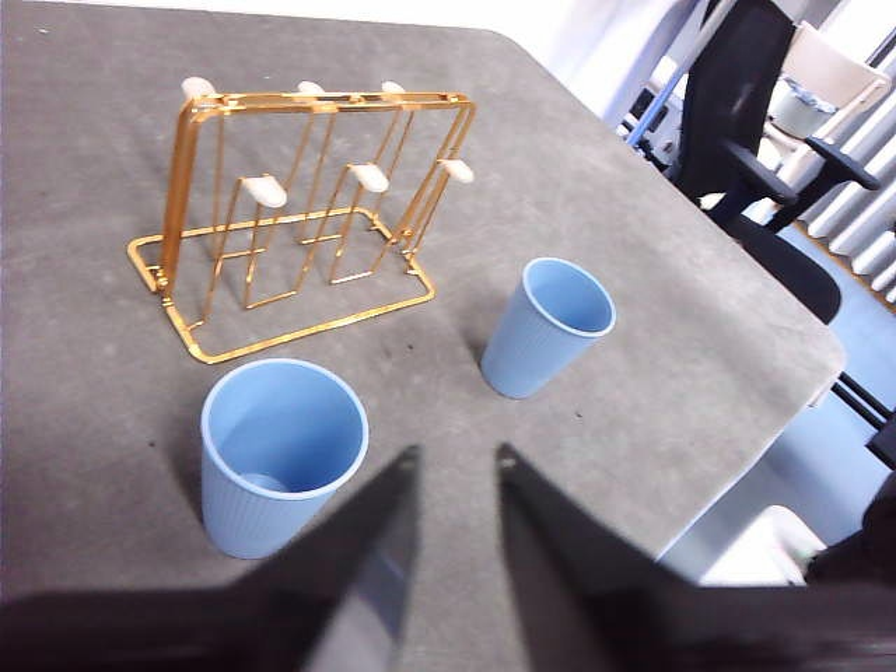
### I need the distance from the fingertips to the blue cup @ x=542, y=339. Use meters. Reply in plain English.
About 0.353m.

